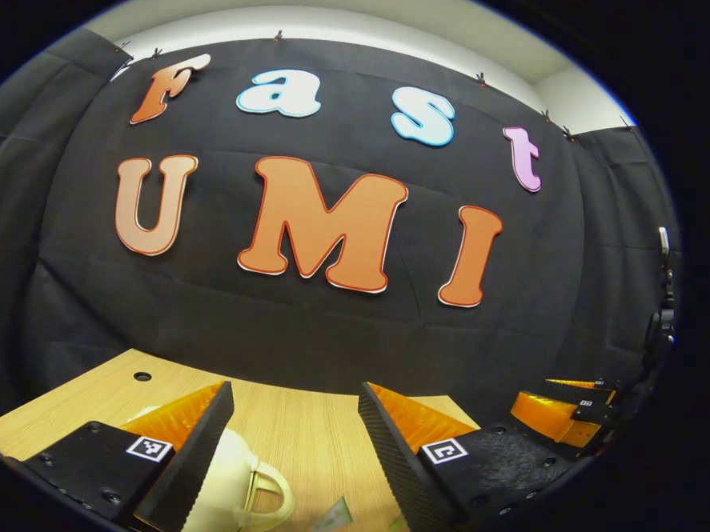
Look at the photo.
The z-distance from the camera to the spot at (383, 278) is 68.1 cm.
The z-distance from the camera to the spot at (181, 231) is 58.2 cm.
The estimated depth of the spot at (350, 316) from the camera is 69.9 cm.
